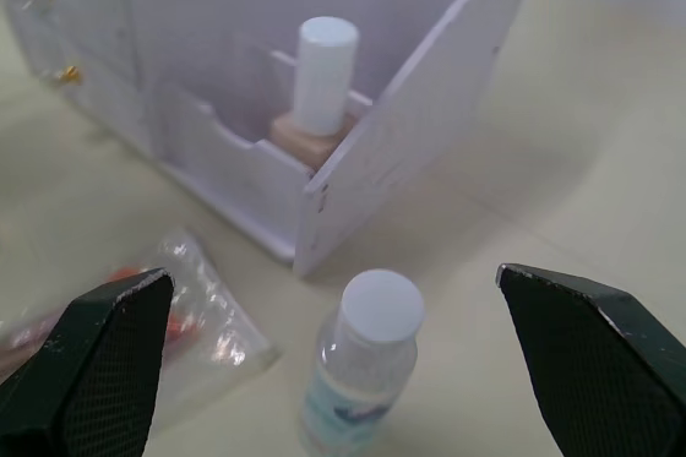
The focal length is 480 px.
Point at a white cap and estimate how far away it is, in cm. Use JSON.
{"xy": [327, 39], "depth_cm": 18.9}
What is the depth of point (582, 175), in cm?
33.8
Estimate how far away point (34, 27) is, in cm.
30.2
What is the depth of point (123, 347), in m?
0.073
